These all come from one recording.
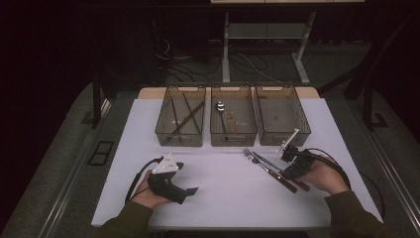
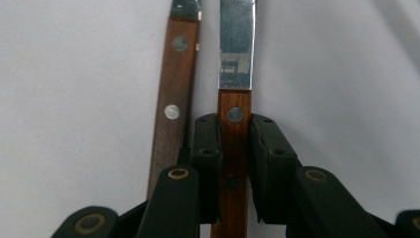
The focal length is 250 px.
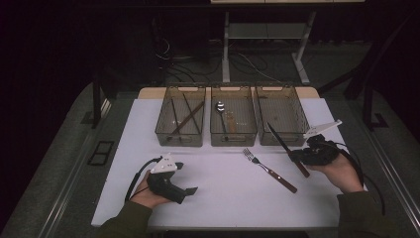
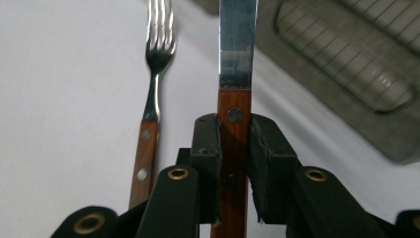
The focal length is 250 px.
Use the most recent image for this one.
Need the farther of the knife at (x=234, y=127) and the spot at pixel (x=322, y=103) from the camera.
The spot at pixel (x=322, y=103)

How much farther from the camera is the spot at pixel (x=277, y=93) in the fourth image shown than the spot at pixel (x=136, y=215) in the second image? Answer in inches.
4.6 in

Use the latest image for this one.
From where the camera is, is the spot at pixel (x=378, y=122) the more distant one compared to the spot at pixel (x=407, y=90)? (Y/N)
Y

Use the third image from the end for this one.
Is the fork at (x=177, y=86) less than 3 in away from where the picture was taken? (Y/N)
N

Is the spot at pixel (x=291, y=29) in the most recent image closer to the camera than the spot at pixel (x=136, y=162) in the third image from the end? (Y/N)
N

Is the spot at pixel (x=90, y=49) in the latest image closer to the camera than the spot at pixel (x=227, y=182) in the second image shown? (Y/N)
N

